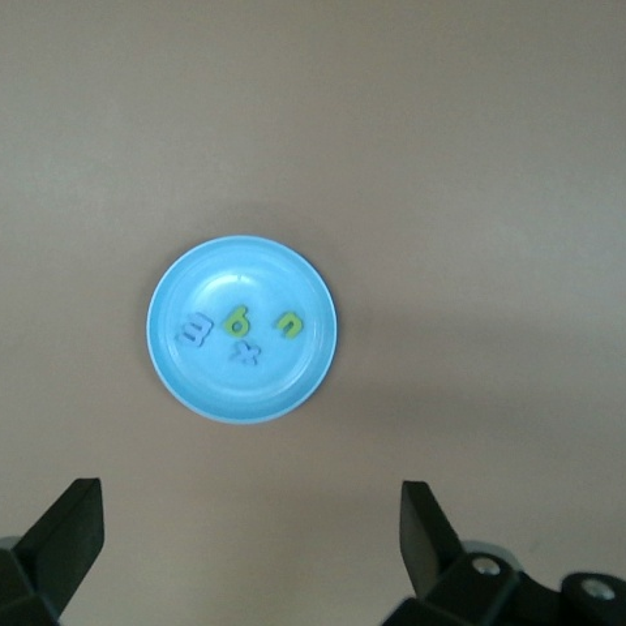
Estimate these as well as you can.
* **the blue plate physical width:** 20 centimeters
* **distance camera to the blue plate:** 54 centimeters
